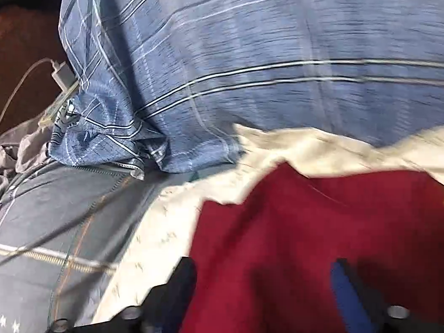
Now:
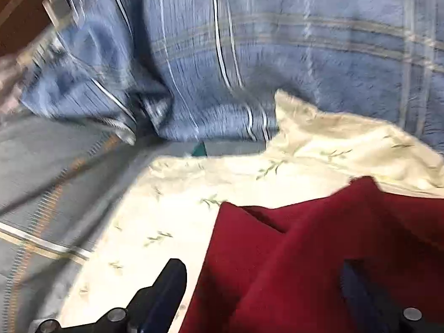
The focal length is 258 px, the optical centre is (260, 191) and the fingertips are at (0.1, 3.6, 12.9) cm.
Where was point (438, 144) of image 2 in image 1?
[360, 134]
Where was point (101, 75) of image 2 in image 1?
[111, 130]
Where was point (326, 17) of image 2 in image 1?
[252, 65]
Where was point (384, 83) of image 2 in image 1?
[302, 100]
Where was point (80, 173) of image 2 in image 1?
[105, 206]
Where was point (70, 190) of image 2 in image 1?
[99, 219]
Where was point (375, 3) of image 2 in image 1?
[282, 45]
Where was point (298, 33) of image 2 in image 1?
[237, 79]
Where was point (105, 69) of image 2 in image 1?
[113, 124]
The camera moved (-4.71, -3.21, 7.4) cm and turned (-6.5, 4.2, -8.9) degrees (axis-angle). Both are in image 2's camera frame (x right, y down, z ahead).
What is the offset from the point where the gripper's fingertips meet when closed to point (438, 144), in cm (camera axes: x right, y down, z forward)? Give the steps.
In image 1: (360, 134)
Lens distortion: too large to triangulate
Depth ≈ 16.1 cm
Right of the camera ≈ 13.7 cm
Down from the camera ≈ -3.5 cm
Offset = (right, down, depth) - fingertips = (13.7, -3.5, 16.1) - (0.1, 3.6, 12.9) = (13.6, -7.1, 3.2) cm
Between the fingers? no
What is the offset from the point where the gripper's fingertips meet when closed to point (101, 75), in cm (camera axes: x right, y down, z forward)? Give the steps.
In image 1: (111, 130)
Lens distortion: too large to triangulate
Depth ≈ 23.0 cm
Right of the camera ≈ -18.0 cm
Down from the camera ≈ -13.0 cm
Offset = (right, down, depth) - fingertips = (-18.0, -13.0, 23.0) - (0.1, 3.6, 12.9) = (-18.1, -16.6, 10.1) cm
Between the fingers? no
